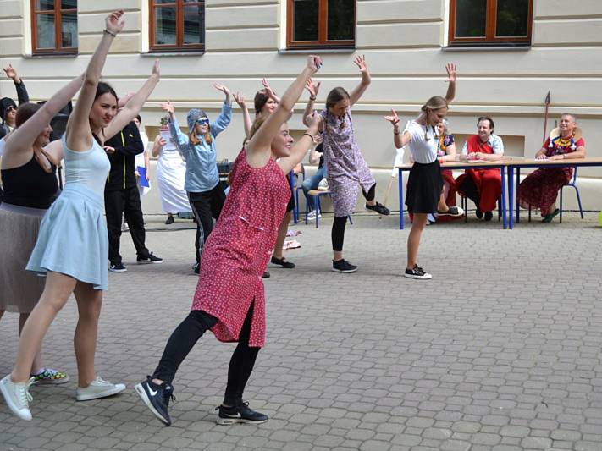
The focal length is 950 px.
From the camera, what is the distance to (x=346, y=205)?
31.2 ft

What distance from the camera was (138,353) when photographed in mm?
6460

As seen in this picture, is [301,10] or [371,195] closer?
[371,195]

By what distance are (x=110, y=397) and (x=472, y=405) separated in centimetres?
205

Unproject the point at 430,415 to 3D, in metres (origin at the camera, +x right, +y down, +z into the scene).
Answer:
(0.69, 1.01, 5.01)

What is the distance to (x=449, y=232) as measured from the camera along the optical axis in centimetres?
1209

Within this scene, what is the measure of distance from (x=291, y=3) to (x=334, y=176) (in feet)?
23.1

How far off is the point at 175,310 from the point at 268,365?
6.65 ft

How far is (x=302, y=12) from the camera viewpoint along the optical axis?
15.7m

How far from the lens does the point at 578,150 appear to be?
1236 centimetres

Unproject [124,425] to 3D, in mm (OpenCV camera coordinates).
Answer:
(-932, 1053, 4977)

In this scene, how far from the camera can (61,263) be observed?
4901 mm

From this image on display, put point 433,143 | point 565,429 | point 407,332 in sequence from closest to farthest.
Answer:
point 565,429 < point 407,332 < point 433,143

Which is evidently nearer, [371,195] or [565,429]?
[565,429]

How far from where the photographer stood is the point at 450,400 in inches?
207

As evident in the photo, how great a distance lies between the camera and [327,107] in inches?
369

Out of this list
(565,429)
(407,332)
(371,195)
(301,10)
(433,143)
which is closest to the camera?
(565,429)

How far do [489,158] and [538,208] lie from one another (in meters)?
0.97

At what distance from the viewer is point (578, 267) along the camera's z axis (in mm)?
9292

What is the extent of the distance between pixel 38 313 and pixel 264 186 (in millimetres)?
1356

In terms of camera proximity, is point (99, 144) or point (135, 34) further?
point (135, 34)

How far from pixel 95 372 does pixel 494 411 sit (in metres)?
2.30

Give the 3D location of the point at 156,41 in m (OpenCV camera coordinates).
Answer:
(-2.64, -3.35, 17.22)
